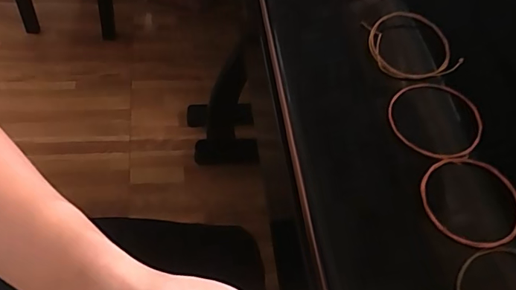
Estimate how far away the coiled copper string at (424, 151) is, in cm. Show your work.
Endpoints: (388, 121), (481, 121)
Physical size ~ 7.7 cm
Size in the image = 481 - 388 = 93 px
Focal length ~ 430 px
Depth = focal length * physical size / size in the image = 430 * 7.7 / 93 = 35.6 cm
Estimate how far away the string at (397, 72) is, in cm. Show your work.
Endpoints: (373, 58), (463, 58)
Physical size ~ 8.4 cm
Size in the image = 463 - 373 = 90 px
Depth = focal length * physical size / size in the image = 430 * 8.4 / 90 = 40.1 cm
